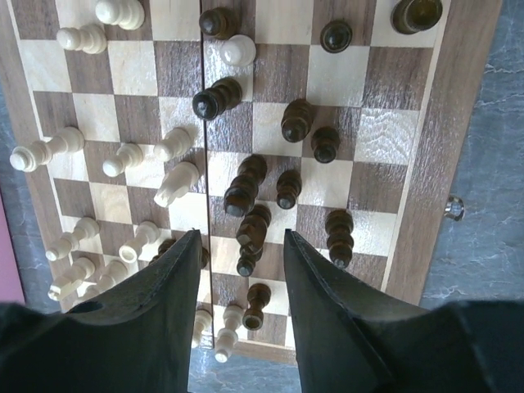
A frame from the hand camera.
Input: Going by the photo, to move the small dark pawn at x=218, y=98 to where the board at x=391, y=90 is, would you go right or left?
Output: right
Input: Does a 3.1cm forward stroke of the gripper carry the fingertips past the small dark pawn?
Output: nope
